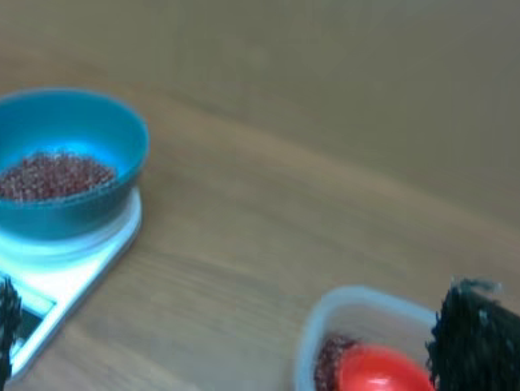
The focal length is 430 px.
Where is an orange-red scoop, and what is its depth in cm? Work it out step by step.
Pixel: (376, 370)
Edge pixels: (339, 367), (420, 367)
Span in the image = 420 - 339 = 81 px
Actual span: about 6.0 cm
Depth = focal length * actual span / span in the image = 430 * 6.0 / 81 = 31.9 cm
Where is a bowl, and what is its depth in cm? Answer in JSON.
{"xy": [78, 122], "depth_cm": 45.4}
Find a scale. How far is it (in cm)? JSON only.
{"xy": [54, 270], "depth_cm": 36.7}
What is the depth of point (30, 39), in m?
0.76
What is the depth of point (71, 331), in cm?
35.0
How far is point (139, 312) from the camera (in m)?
0.37
